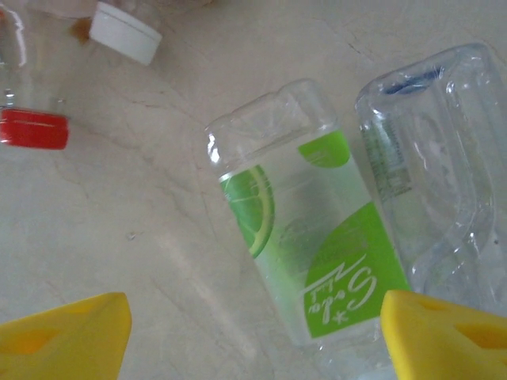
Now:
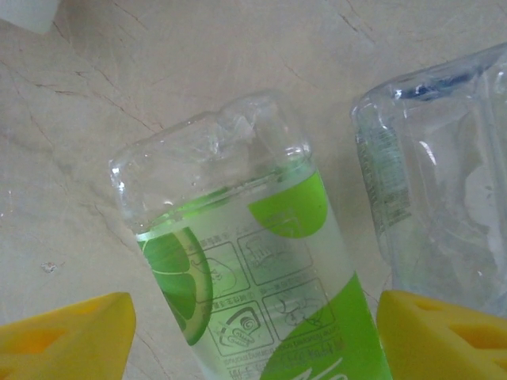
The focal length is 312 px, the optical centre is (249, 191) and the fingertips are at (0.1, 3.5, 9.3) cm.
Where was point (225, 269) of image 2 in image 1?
[283, 191]
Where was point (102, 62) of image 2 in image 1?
[178, 84]
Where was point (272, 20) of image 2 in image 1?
[299, 49]
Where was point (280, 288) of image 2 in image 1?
[320, 203]
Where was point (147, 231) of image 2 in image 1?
[230, 171]
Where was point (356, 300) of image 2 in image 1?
[373, 217]
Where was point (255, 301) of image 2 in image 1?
[303, 213]
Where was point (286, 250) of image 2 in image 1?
[322, 176]
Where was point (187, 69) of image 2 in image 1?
[237, 85]
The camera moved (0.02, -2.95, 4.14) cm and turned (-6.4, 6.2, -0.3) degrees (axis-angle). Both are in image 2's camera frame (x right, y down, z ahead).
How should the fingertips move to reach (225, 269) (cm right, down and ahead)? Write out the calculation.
Match in image 1: (283, 191)
Lens distortion: small
Corrected for the turn = (283, 191) rotated by (6.4, -6.2, 0.3) degrees = (249, 156)
Disparity in y = 156 - 269 = -113 px
Pixels from centre = 156 - 191 = -35 px
Depth = (focal length × move down - pixels from centre × move ahead) / disparity = (312 × (-2.95) - (-35) × 4.14) / (-113) = (-920.4 - (-144.9)) / (-113) = -775.5 / (-113) = 6.9 cm
Right of the camera = (x - centre x) × depth / focal length = (225 - 249) × 6.9 / 312 = -0.5 cm
Down from the camera = (y - centre y) × depth / focal length = (269 - 191) × 6.9 / 312 = 1.7 cm
Offset = (right, down, depth) - fingertips = (-0.5, 1.7, 6.9) - (0.1, 3.5, 9.3) = (-0.6, -1.8, -2.4) cm
Would the fingertips close on that exact spot? no
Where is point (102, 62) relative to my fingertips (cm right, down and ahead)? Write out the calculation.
Match in image 1: (178, 84)
Lens distortion: small
Corrected for the turn = (178, 84) rotated by (6.4, -6.2, 0.3) degrees = (138, 39)
Disparity in x = 138 - 102 = 36 px
Pixels from centre = 138 - 249 = -111 px
Depth = (focal length × move right - pixels from centre × move ahead) / disparity = (312 × 0.02 - (-111) × 4.14) / 36 = (6.24 - (-459.54)) / 36 = 465.78 / 36 = 12.9 cm
Right of the camera = (x - centre x) × depth / focal length = (102 - 249) × 12.9 / 312 = -6.1 cm
Down from the camera = (y - centre y) × depth / focal length = (62 - 191) × 12.9 / 312 = -5.3 cm
Offset = (right, down, depth) - fingertips = (-6.1, -5.3, 12.9) - (0.1, 3.5, 9.3) = (-6.2, -8.8, 3.6) cm
Would the fingertips close on that exact spot? no
